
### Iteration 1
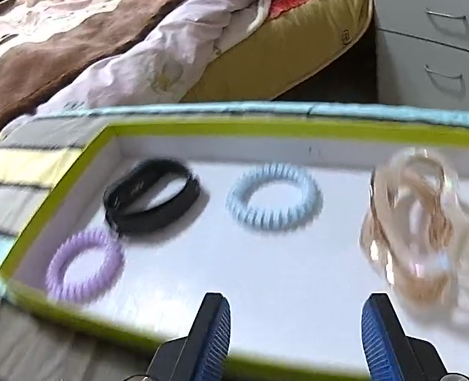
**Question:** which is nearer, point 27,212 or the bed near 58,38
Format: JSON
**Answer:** {"result": "point 27,212"}

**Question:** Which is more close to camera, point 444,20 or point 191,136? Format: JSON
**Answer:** {"result": "point 191,136"}

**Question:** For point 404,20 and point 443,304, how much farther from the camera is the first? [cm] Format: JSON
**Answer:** {"result_cm": 69.8}


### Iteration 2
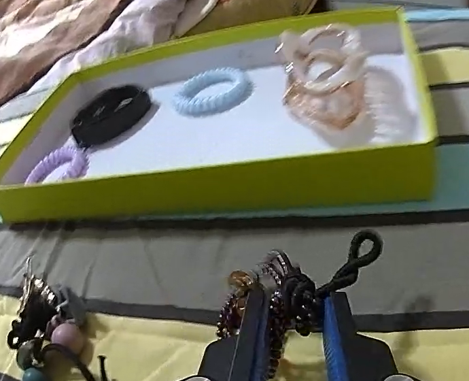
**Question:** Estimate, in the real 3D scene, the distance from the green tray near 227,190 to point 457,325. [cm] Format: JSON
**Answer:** {"result_cm": 11.6}


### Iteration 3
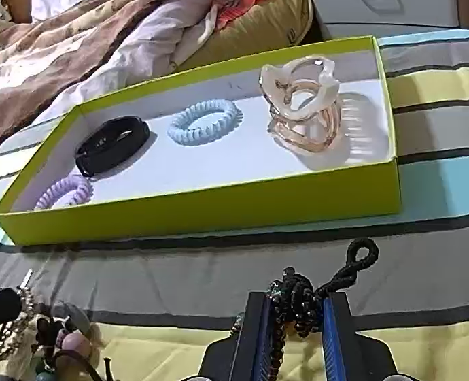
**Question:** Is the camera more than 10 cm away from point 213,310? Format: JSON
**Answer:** {"result": true}

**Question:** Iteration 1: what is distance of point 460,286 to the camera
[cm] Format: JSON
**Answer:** {"result_cm": 18.5}

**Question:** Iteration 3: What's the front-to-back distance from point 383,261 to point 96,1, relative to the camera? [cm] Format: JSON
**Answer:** {"result_cm": 111.1}

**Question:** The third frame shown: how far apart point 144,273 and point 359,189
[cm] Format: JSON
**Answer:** {"result_cm": 12.4}

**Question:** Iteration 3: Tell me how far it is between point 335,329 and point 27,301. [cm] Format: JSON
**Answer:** {"result_cm": 19.9}

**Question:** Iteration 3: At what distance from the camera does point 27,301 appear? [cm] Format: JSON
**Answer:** {"result_cm": 22.3}

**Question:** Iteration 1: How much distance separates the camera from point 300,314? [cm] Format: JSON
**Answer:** {"result_cm": 19.9}

